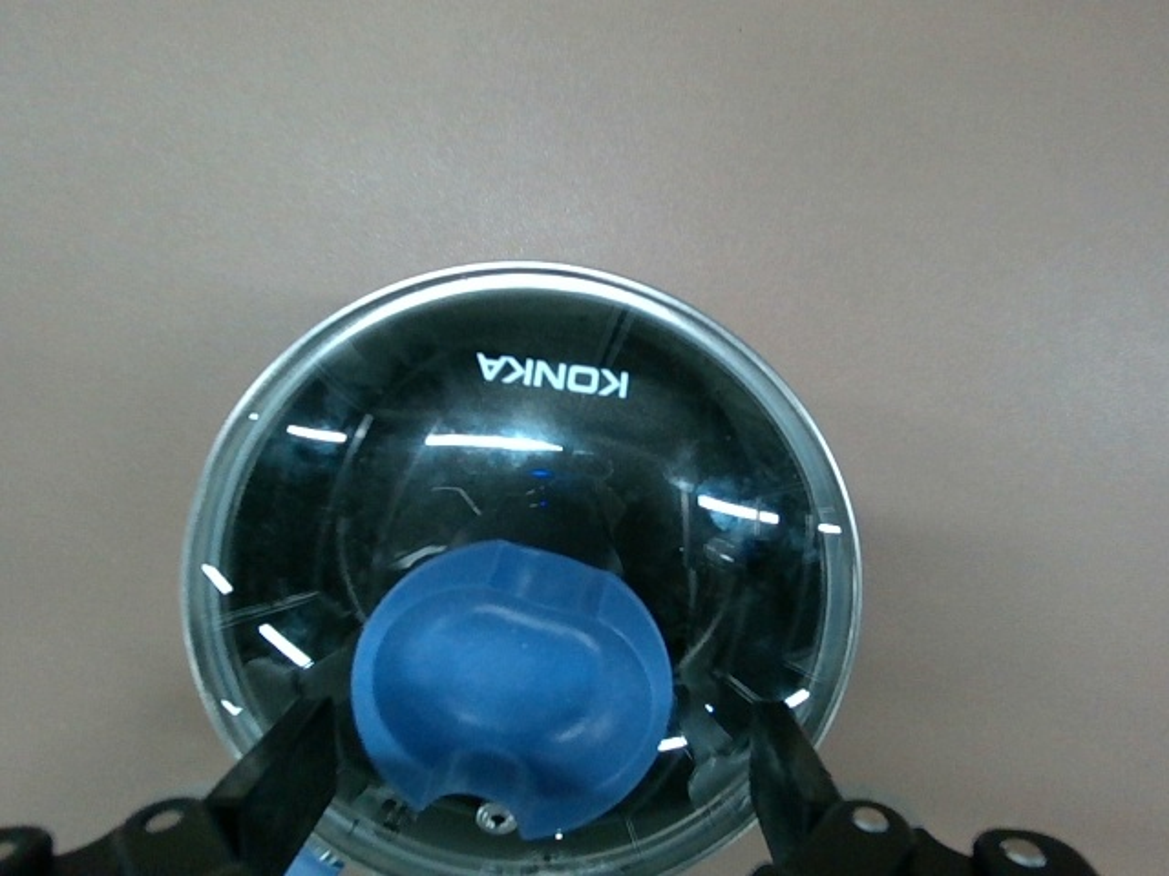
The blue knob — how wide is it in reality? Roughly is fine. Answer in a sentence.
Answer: The real-world width of the blue knob is close to 6 centimeters.
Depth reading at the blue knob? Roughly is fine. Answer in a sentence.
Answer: The camera's distance to the blue knob comes out to 13 centimeters.
